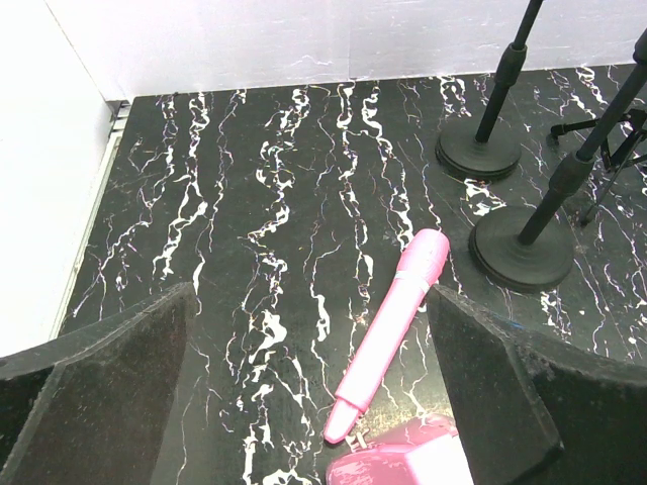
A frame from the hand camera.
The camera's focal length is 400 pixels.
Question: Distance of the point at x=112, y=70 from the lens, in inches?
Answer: 23.9

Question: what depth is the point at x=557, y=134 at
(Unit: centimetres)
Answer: 54.0

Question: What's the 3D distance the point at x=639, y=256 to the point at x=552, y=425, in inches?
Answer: 19.2

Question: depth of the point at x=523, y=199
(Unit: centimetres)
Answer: 49.1

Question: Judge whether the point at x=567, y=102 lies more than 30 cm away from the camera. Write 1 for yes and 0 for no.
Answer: 1

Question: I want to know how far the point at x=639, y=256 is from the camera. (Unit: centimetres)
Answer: 44.0

